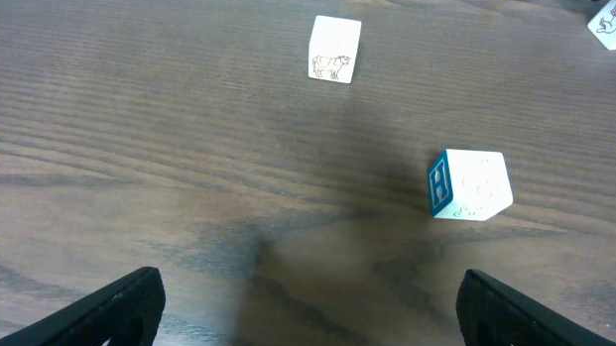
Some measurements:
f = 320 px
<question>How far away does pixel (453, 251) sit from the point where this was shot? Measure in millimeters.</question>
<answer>about 182 millimeters</answer>
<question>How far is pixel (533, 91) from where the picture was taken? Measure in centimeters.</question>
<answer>about 23.1 centimeters</answer>
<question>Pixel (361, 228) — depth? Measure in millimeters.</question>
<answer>about 186 millimeters</answer>
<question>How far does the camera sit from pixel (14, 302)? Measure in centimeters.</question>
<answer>about 16.5 centimeters</answer>
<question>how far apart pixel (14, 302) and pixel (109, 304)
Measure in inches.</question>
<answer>about 5.8 inches</answer>
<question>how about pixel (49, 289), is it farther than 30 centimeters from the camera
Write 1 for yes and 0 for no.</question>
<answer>0</answer>
